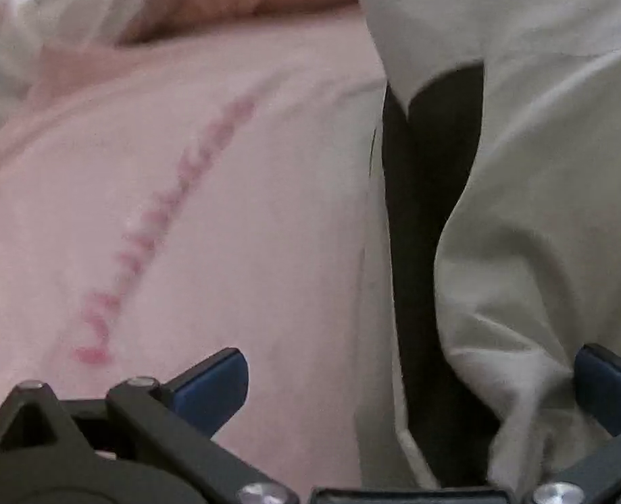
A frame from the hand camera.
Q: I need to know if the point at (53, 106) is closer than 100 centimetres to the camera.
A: yes
